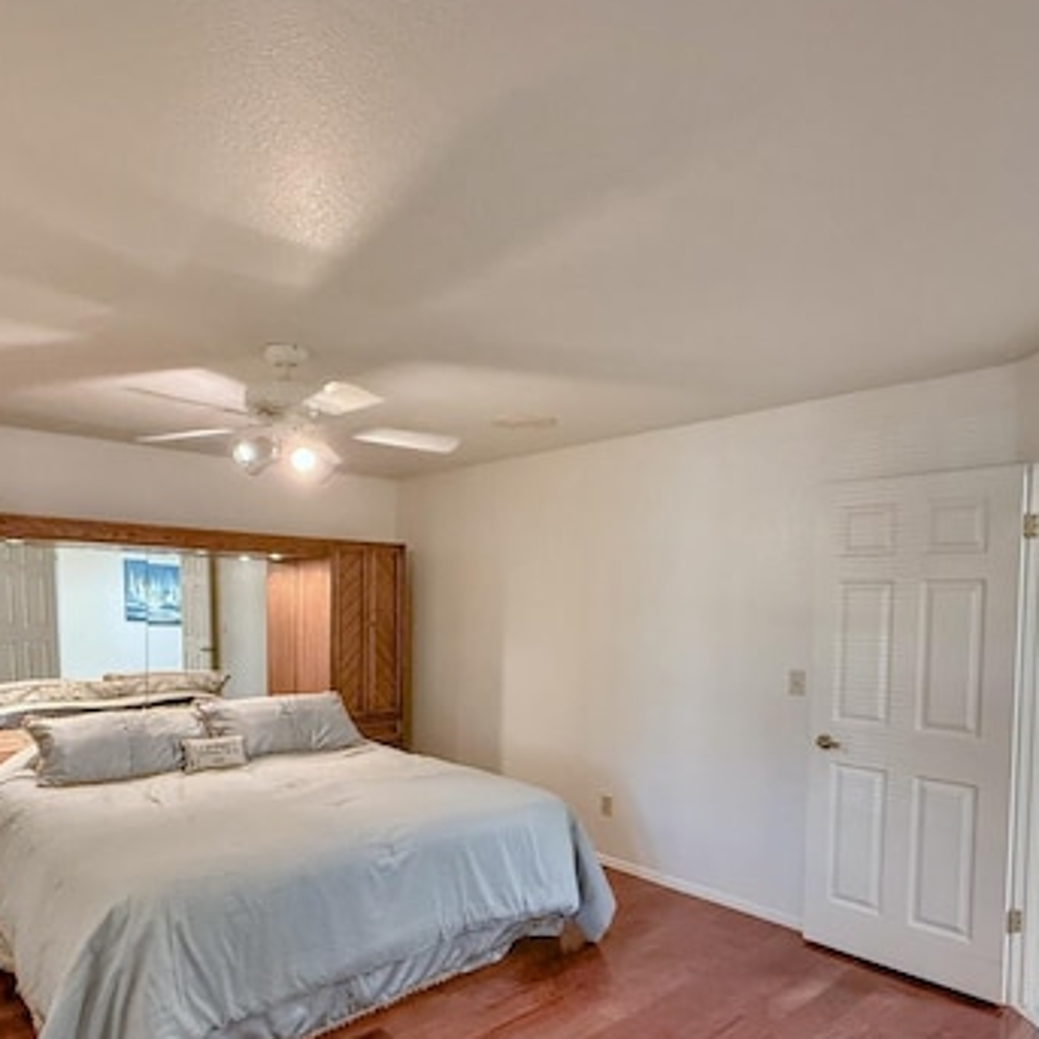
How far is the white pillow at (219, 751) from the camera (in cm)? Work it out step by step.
Edge pixels: (182, 756), (245, 751)
Physical size ~ 30.8 cm
Size in pixels = sqrt((245 - 182)**2 + (756 - 751)**2) = 63 px
Focal length ~ 780 px
Distance = focal length * physical size / size in pixels = 780 * 30.8 / 63 = 381.3 cm
